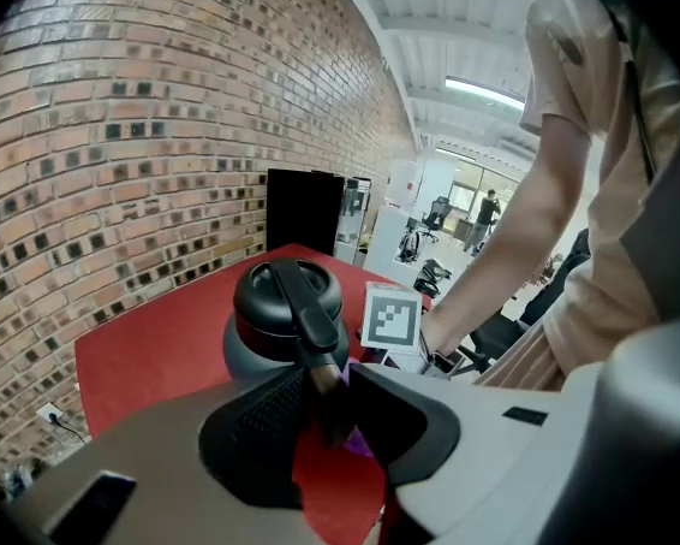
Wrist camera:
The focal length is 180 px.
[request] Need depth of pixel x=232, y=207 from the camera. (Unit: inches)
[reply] 26.7 in
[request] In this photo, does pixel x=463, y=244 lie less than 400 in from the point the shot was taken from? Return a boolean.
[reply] true
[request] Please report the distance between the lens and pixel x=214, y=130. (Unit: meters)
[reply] 0.457 m
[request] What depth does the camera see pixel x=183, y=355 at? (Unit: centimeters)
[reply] 24.1 cm
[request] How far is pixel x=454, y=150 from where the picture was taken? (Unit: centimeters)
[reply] 426.3 cm
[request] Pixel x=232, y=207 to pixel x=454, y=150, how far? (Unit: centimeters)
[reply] 618.0 cm
